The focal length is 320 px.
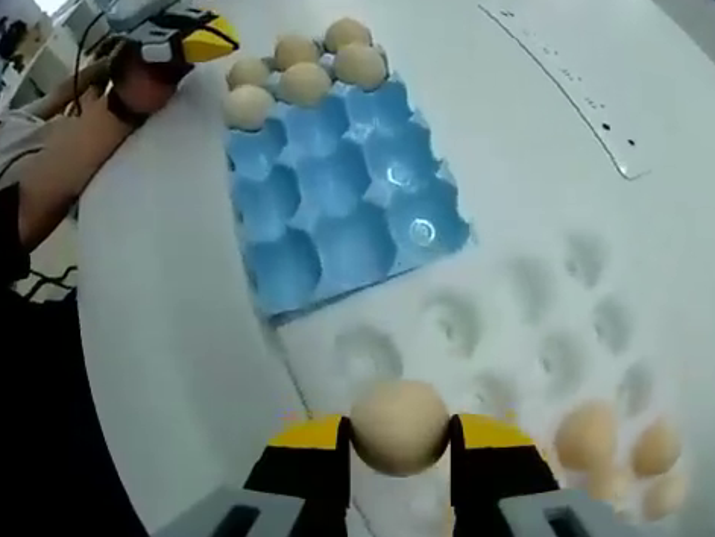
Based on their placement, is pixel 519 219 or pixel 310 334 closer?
pixel 310 334

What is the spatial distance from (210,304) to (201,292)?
0.014m

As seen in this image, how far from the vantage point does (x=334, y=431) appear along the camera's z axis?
0.093 m

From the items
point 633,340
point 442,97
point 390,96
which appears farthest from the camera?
point 442,97

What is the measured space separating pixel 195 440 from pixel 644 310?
0.379 m

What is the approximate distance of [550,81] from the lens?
0.246 meters

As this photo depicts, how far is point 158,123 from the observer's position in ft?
0.979

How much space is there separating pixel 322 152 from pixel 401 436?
188 millimetres

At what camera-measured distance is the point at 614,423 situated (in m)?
0.141

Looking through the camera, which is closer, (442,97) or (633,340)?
(633,340)

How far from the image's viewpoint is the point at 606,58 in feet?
0.821

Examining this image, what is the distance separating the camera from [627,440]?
135mm

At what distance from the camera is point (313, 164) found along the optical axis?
21.2 cm

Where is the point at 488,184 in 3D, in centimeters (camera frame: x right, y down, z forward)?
(9.9, -6.5, 22.5)

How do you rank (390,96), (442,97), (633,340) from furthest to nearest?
1. (442,97)
2. (390,96)
3. (633,340)

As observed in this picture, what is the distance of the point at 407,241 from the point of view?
0.192m

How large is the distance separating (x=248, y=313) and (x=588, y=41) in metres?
0.507

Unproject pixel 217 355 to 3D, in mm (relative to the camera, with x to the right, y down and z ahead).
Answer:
(-107, 65, 220)

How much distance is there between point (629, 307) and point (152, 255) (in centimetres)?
39.4

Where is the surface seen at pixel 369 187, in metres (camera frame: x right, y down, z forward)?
(0.007, -0.051, 0.196)

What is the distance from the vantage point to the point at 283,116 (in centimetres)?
21.9

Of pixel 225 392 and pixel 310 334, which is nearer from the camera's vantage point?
pixel 310 334

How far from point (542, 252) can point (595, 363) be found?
84 millimetres
